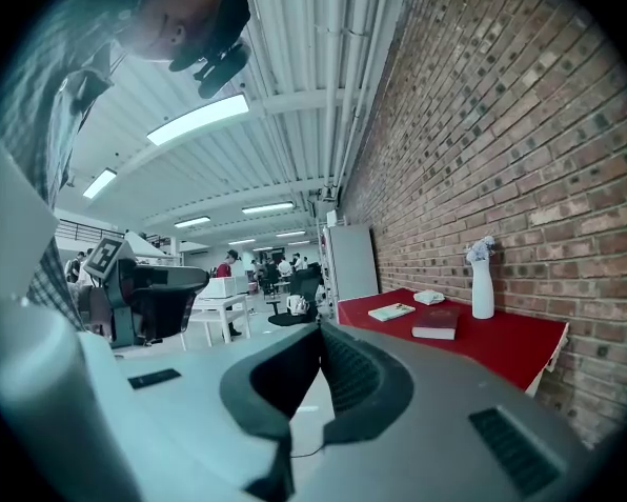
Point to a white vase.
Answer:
[483,279]

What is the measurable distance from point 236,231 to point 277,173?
2.34 metres

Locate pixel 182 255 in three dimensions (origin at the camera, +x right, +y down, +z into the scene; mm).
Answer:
(-4475, 170, 4557)

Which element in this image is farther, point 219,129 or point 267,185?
point 267,185

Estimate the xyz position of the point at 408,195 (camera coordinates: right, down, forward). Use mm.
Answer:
(712, -416, 1032)

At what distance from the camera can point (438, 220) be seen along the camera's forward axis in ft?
2.54

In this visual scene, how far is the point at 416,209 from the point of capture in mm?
980

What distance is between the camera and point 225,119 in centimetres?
131.3

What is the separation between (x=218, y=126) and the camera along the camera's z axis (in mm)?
1387

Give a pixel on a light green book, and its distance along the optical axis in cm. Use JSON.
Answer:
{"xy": [391, 313], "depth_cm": 75.9}

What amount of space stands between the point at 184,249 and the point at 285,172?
4.40 m

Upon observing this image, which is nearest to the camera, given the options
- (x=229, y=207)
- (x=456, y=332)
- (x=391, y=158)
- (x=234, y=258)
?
(x=456, y=332)

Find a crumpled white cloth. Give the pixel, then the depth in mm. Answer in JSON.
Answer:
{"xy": [430, 296], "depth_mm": 751}

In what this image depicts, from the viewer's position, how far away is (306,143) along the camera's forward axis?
2.19m

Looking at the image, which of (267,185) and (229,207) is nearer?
(267,185)

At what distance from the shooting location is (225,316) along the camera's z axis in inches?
60.51

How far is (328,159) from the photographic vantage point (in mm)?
2073

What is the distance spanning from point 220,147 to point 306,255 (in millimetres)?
3091

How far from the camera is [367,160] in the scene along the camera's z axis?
1.68 metres

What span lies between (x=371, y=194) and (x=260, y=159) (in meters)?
1.93
